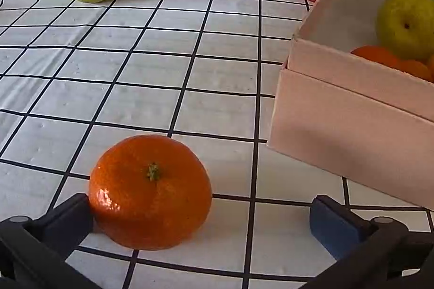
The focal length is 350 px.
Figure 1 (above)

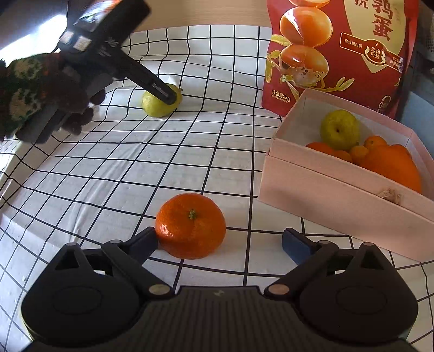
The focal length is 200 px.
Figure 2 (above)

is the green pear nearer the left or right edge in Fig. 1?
Right
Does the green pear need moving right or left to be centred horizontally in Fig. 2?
Left
